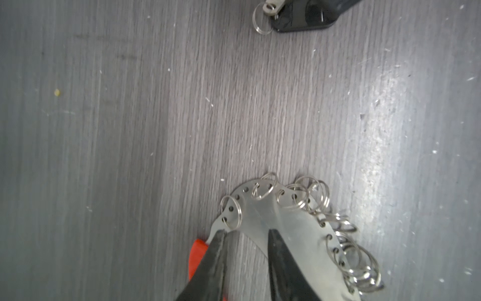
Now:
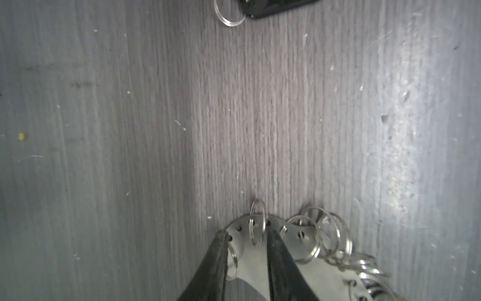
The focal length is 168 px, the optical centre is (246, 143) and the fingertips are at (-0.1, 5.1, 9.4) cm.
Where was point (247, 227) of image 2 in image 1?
[252, 188]
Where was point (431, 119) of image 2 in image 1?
[392, 120]
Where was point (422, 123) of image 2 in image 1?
[386, 123]
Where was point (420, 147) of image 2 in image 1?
[384, 139]
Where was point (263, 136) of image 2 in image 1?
[274, 119]
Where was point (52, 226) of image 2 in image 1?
[69, 178]
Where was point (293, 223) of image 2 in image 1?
[290, 188]
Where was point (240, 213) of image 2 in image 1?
[249, 177]
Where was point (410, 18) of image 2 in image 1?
[383, 51]
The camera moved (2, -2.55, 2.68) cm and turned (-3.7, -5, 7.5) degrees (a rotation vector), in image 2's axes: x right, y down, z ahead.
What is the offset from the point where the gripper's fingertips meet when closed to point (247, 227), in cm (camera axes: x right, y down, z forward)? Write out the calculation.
Same point in image 1: (252, 188)
Lens distortion: small
Corrected for the turn = (252, 188) rotated by (3.7, 5, -7.5) degrees = (272, 175)
Disparity in y = 175 - 227 = -52 px
Pixels from centre = 175 - 143 = 32 px
Depth = (focal length * move down - pixels from centre * move ahead) / disparity = (168 * (-2.55) - 32 * 2.68) / (-52) = (-428.4 - 85.76) / (-52) = -514.16 / (-52) = 9.9 cm
Right of the camera: about 0.0 cm
Down from the camera: about 4.6 cm
Offset = (right, down, depth) - fingertips = (0.0, 4.6, 9.9) - (-0.1, 5.1, 9.4) = (0.1, -0.5, 0.5) cm
Between the fingers? maybe
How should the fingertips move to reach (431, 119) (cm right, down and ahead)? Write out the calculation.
Same point in image 1: (392, 120)
Lens distortion: small
Corrected for the turn = (392, 120) rotated by (3.7, 5, -7.5) degrees = (417, 84)
Disparity in y = 84 - 119 = -35 px
Pixels from centre = 84 - 143 = -59 px
Depth = (focal length * move down - pixels from centre * move ahead) / disparity = (168 * (-2.55) - (-59) * 2.68) / (-35) = (-428.4 - (-158.12)) / (-35) = -270.28 / (-35) = 7.7 cm
Right of the camera = (x - centre x) * depth / focal length = (431 - 246) * 7.7 / 168 = 8.5 cm
Down from the camera = (y - centre y) * depth / focal length = (119 - 143) * 7.7 / 168 = -1.1 cm
Offset = (right, down, depth) - fingertips = (8.5, -1.1, 7.7) - (-0.1, 5.1, 9.4) = (8.6, -6.2, -1.7) cm
Between the fingers? no
